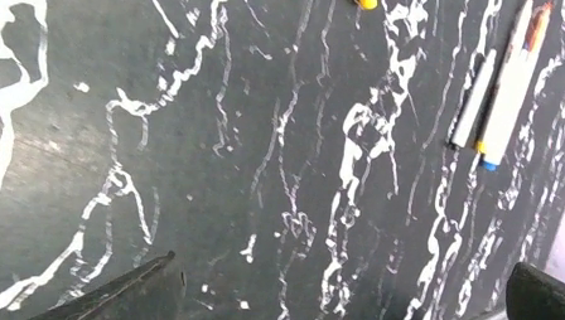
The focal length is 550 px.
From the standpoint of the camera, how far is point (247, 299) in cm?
30.1

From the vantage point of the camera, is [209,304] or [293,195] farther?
[293,195]

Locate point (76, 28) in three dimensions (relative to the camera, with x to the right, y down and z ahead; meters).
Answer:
(-0.069, -0.044, 0.198)

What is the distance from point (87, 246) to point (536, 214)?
56.2 cm

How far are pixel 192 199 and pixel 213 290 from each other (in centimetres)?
5.6

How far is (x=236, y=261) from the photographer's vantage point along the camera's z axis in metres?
0.287

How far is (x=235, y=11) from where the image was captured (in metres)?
0.242

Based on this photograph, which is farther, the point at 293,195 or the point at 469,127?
the point at 469,127

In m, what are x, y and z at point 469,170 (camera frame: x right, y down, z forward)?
(0.162, 0.009, 0.457)

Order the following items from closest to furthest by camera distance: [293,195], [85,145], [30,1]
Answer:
[30,1] < [85,145] < [293,195]

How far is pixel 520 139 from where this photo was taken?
0.520m

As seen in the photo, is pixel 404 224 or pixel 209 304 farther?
pixel 404 224

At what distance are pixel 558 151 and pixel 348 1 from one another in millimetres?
444

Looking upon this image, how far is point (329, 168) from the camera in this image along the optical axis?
319mm

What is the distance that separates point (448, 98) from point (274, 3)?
18.7 centimetres

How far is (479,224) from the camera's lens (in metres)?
0.511

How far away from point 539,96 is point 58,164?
46.5cm

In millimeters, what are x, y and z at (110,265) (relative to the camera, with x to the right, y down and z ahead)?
(-71, 44, 234)

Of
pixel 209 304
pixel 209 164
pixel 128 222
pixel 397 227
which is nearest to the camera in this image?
pixel 128 222

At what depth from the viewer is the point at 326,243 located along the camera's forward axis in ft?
1.110

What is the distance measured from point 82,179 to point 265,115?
0.092 m

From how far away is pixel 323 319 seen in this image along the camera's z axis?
363 millimetres

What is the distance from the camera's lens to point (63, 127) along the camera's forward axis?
0.205 meters
